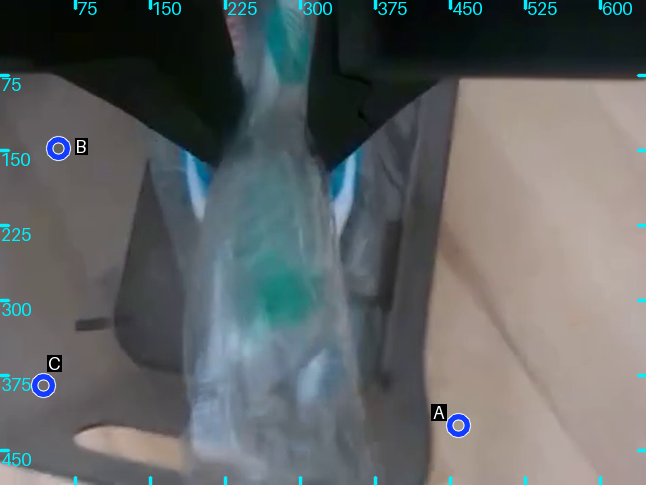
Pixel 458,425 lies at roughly 6.9 inches from the camera.
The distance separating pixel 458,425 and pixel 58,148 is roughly 8.6 inches.
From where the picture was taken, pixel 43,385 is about 7.5 inches away.
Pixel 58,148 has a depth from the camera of 8.0 inches.
